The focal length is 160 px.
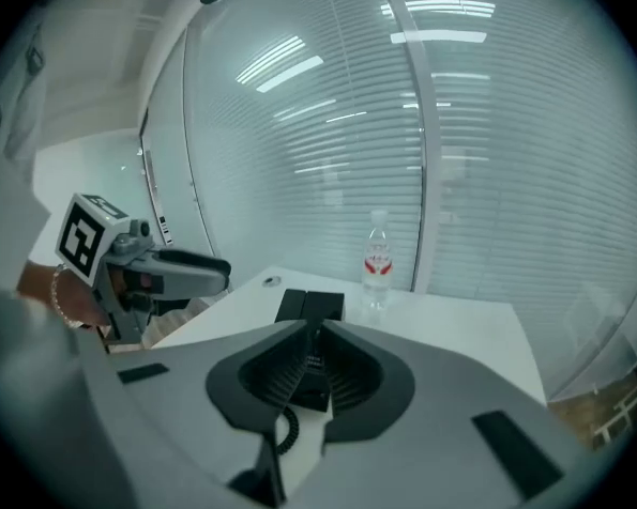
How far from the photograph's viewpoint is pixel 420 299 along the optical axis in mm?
375

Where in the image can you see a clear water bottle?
(378, 262)

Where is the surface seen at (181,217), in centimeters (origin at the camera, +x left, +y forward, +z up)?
(113.9, 109.1, 29.2)

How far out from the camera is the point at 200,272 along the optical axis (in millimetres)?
138

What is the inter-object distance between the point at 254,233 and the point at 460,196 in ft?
2.374

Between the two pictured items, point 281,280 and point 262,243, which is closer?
point 281,280

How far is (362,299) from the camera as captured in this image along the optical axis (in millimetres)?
421

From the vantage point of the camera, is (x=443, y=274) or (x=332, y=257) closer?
(x=443, y=274)

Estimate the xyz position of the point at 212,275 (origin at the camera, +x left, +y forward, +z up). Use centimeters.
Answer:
(10.7, 14.6, -2.2)

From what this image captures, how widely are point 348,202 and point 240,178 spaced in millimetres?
465

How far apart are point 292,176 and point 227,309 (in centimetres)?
46.1

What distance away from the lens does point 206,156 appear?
25.23 inches

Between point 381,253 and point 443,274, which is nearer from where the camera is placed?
point 381,253

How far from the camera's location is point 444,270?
34.8 cm

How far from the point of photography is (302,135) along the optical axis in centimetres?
40.1

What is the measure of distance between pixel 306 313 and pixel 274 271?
1.244 feet

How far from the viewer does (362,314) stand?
37.4 cm

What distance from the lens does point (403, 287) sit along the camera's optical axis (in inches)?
17.77
